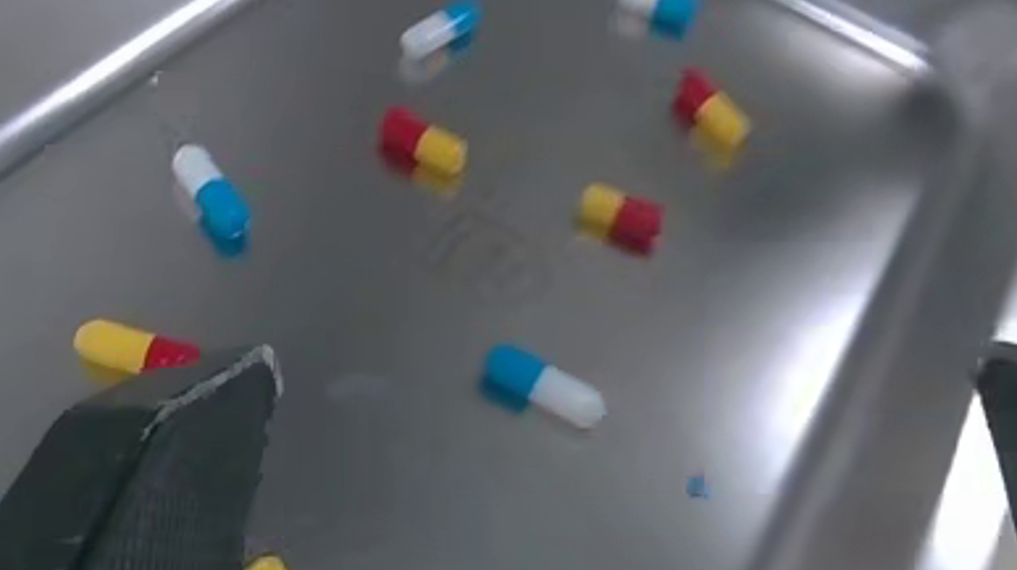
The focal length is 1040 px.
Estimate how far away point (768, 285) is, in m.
0.212
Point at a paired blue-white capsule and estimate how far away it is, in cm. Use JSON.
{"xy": [521, 382], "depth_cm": 18.4}
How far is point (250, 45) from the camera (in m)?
0.227
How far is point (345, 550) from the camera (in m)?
0.161
